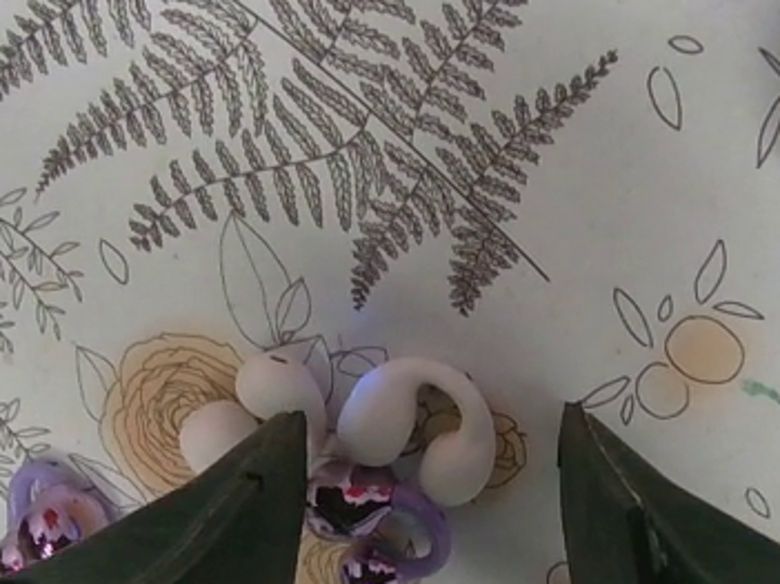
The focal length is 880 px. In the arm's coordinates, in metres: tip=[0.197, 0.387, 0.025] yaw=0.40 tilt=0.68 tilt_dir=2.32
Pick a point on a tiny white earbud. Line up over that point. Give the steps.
Tiny white earbud: at (221, 423)
Spot straight below the gripper: (443, 419)
Gap right in the image ≈ -0.040 m
Gap up in the image ≈ -0.003 m
Image right, in the arm's axes = (cos(yaw), sin(yaw)) = (cos(0.40), sin(0.40)) = (0.921, 0.389)
Image up, in the arm's axes = (-sin(yaw), cos(yaw)) = (-0.389, 0.921)
Move = gap right * image right + gap up * image up = -0.040 * (0.921, 0.389) + (-0.003) * (-0.389, 0.921) = (-0.036, -0.018) m
Goal = tip + move = (0.197, 0.387) + (-0.036, -0.018) = (0.161, 0.369) m
Distance to move = sqrt((-0.036)^2 + (-0.018)^2) = 0.040 m
Lined up before moving (within 0.02 m)? 0.040 >= 0.02, so no
